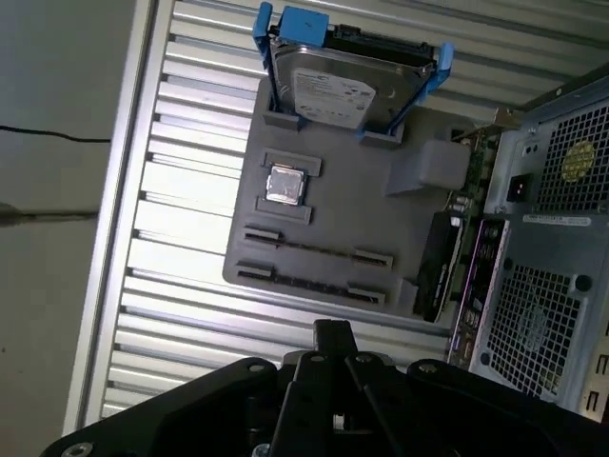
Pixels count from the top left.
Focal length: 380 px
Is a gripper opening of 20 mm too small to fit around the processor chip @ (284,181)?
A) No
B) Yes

B) Yes

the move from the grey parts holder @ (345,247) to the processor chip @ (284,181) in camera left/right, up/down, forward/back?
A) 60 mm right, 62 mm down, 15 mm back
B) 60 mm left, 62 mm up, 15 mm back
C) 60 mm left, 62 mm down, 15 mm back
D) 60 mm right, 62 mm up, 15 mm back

B) 60 mm left, 62 mm up, 15 mm back

